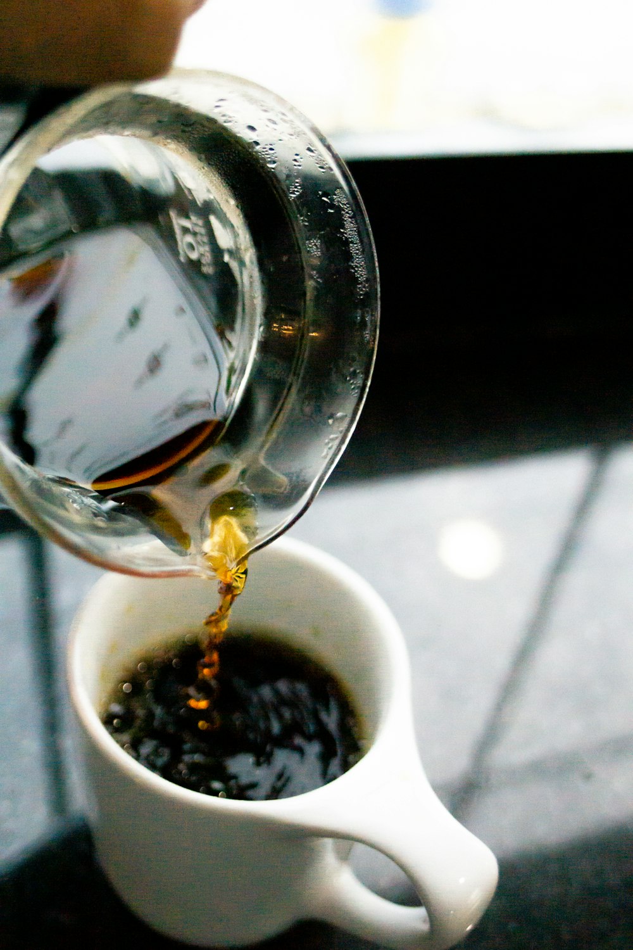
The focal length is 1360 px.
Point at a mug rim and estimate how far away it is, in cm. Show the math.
Location: (246, 805)
Edges: (83, 725), (405, 657)
Size in the image = √((405 - 83)² + (725 - 657)²) = 329 px
Actual size ≈ 8.0 cm
Distance = focal length · actual size / size in the image = 1360 · 8.0 / 329 = 33.1 cm
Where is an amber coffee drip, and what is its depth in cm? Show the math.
Location: (219, 619)
Edges: (200, 728), (233, 517)
Size in the image = √((233 - 200)² + (728 - 517)²) = 214 px
Actual size ≈ 5.6 cm
Distance = focal length · actual size / size in the image = 1360 · 5.6 / 214 = 35.6 cm
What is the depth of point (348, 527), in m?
0.496
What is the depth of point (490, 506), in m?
0.520
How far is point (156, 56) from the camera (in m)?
0.297
